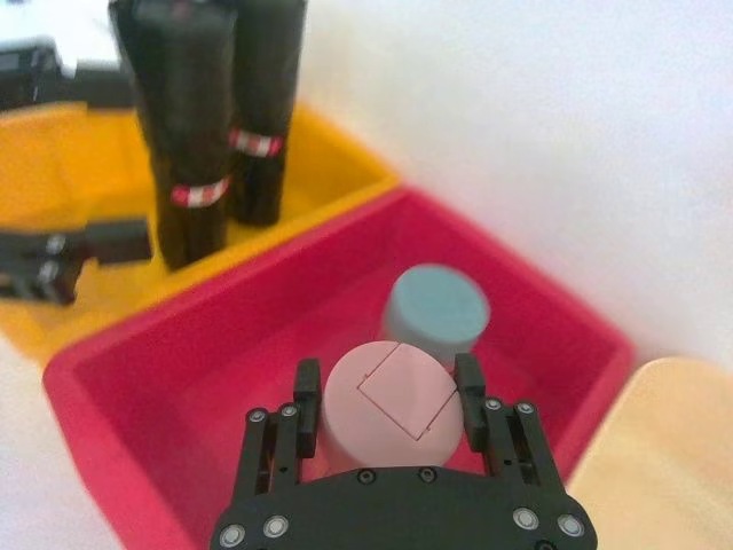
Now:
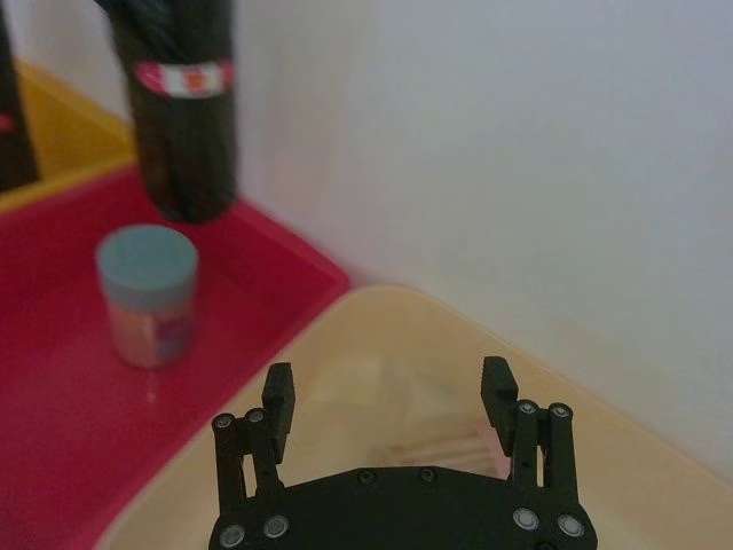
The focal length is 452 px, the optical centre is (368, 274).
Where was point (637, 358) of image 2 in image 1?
out of view
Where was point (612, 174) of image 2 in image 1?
out of view
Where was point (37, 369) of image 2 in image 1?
hidden
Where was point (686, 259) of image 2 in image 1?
out of view
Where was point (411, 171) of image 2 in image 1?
out of view
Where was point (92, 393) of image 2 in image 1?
hidden
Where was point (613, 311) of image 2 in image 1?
out of view
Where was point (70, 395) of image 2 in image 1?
hidden
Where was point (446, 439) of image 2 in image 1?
out of view
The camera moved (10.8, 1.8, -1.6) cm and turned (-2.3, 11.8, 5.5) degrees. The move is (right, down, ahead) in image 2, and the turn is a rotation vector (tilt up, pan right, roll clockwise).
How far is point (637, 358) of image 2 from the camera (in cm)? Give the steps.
Match in image 1: out of view, so can't triangulate
Depth ≈ 23.9 cm
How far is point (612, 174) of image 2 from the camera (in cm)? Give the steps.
Match in image 1: out of view, so can't triangulate
Depth ≈ 20.2 cm
